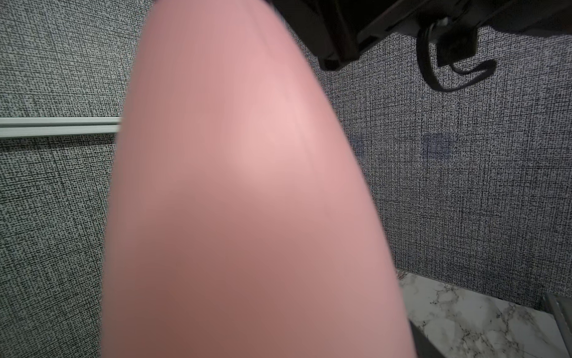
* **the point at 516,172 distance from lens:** 46 cm
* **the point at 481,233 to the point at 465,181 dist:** 13 cm
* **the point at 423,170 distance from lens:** 57 cm
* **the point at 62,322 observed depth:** 40 cm
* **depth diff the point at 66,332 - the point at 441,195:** -15 cm
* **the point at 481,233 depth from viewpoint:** 52 cm
